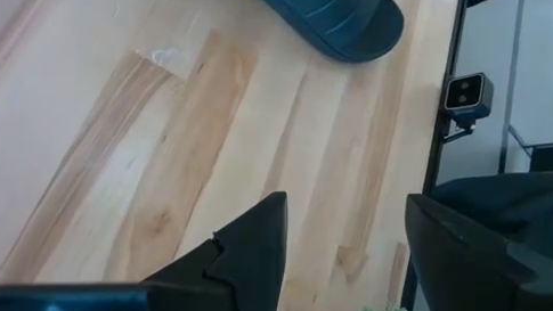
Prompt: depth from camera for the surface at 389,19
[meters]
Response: 0.344 meters

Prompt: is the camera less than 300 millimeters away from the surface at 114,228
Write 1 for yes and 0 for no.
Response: 1

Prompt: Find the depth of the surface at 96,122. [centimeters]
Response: 24.0 centimeters

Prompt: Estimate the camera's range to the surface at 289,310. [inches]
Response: 11.8 inches

